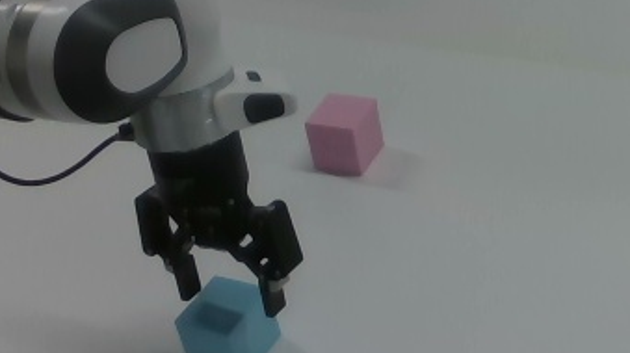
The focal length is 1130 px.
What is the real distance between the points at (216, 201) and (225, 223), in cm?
3.0
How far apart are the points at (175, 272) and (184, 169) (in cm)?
13.8
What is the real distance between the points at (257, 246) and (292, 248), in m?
0.031
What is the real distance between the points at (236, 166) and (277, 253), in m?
0.077
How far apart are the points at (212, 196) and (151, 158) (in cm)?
5.6
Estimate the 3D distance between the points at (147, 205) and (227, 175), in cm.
10.0
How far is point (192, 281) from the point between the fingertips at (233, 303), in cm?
4.5
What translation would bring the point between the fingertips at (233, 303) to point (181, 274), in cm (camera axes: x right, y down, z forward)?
-4.6, -2.5, 0.2
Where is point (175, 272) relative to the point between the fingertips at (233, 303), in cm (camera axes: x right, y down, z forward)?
-5.0, -2.7, 0.1
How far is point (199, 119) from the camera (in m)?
0.862
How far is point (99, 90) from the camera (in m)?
0.757
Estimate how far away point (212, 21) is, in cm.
85.9
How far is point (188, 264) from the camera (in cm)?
98.6
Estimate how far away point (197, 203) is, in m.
0.892
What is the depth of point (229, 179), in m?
0.900
